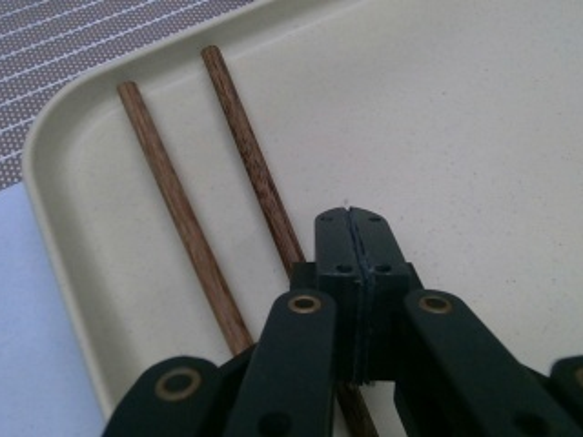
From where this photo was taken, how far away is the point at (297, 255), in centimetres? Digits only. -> 11.5
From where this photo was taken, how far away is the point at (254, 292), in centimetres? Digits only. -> 11.2
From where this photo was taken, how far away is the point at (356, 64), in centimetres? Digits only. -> 14.8
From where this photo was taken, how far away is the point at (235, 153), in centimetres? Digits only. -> 13.3
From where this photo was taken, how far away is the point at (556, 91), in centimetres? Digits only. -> 13.8
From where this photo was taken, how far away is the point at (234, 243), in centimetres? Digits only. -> 11.9
